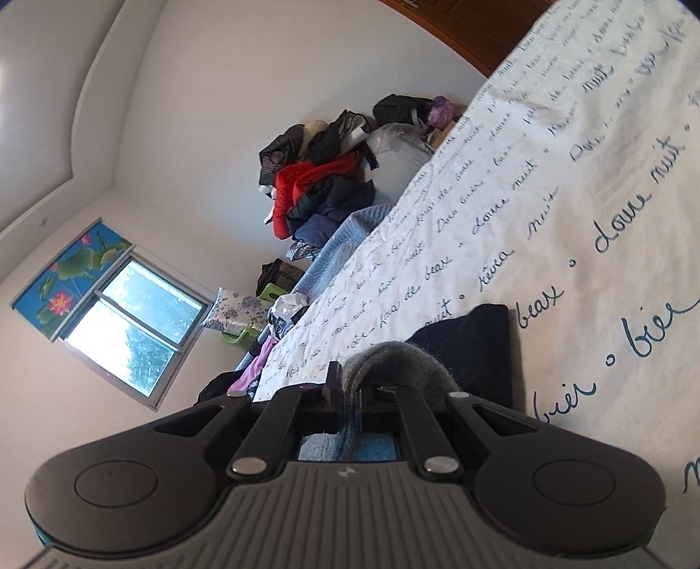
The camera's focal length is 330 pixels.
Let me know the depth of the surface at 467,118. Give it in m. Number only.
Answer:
0.444
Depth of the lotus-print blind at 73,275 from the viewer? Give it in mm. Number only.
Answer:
2066
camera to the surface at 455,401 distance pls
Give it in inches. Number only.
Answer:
3.4
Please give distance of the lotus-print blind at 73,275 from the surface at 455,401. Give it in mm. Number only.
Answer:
3076
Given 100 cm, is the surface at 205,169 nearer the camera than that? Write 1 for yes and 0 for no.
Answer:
0
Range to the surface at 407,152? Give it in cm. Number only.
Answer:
172.0
